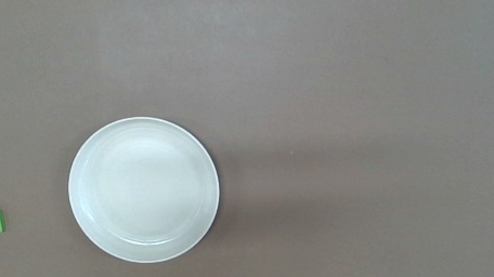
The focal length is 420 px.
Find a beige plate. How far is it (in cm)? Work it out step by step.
Position in the image: (143, 188)
Edges: (68, 189), (219, 189)
Size in the image = 219 - 68 = 151 px
True size ≈ 20.0 cm
Distance from the camera = focal length * true size / size in the image = 420 * 20.0 / 151 = 55.6 cm
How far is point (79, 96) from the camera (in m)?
0.56
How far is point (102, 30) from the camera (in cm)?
54.3
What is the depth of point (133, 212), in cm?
57.6
